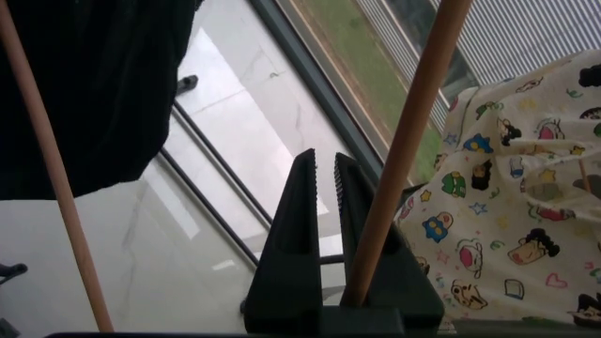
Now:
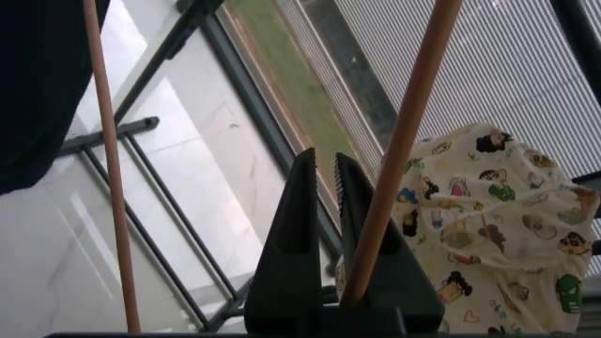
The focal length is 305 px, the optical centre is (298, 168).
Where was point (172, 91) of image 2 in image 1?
[210, 43]
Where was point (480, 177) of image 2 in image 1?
[581, 117]
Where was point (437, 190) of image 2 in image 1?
[519, 134]
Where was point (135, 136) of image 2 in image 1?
[177, 98]
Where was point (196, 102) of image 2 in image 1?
[233, 54]
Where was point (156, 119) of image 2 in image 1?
[195, 78]
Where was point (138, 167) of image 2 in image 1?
[184, 129]
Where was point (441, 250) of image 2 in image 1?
[521, 203]
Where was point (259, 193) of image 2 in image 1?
[307, 144]
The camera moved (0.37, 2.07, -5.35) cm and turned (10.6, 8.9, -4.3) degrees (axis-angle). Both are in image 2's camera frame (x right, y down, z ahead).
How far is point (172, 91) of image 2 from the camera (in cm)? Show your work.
In image 1: (210, 43)
Lens distortion: small
Corrected for the turn = (210, 43) rotated by (-10.6, -8.9, 4.3) degrees = (171, 92)
Shift in x = 171 − 172 = -1 px, too small to triangulate
Depth ≈ 118.7 cm
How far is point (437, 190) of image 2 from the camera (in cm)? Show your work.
In image 1: (519, 134)
Lens distortion: small
Corrected for the turn = (519, 134) rotated by (-10.6, -8.9, 4.3) degrees = (453, 205)
Shift in x = 453 − 437 = 16 px
Pixels from centre = 453 − 298 = 155 px
Depth = (focal length × move right − pixels from centre × move ahead) ÷ shift = (305 × 0.37 − 155 × (-5.35)) ÷ 16 = (112.85 − (-829.25)) ÷ 16 = 942.1 ÷ 16 = 58.9 cm
